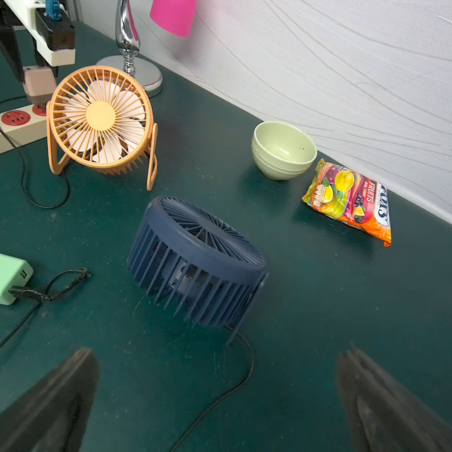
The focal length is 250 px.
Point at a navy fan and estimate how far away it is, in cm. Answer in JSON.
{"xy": [195, 258], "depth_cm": 20.6}
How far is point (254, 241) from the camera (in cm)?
38.8
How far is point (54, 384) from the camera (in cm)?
7.4
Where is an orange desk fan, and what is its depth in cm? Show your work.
Position in the image: (100, 117)
Opposite edges: (97, 170), (114, 68)
Span in pixels = sqrt((114 - 97)^2 + (170 - 68)^2) = 103 px
Actual span: about 13.5 cm
Distance = focal length * actual span / span in pixels = 250 * 13.5 / 103 = 32.8 cm
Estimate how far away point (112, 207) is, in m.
0.373
